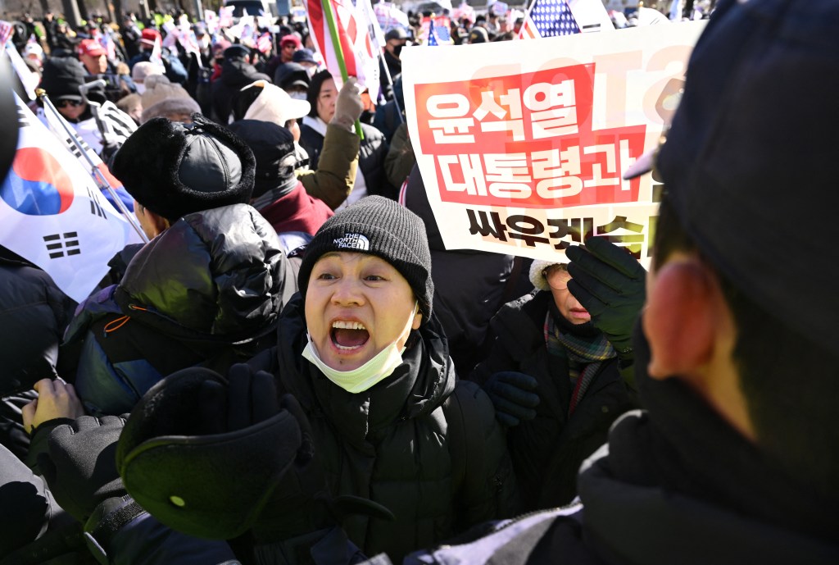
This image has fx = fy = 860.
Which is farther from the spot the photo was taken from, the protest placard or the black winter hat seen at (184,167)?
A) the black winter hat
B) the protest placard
A
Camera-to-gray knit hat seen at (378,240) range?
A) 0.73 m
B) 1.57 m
B
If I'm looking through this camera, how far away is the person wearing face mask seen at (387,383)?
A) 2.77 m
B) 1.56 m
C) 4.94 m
B
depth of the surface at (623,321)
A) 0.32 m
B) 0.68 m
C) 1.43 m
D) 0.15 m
C
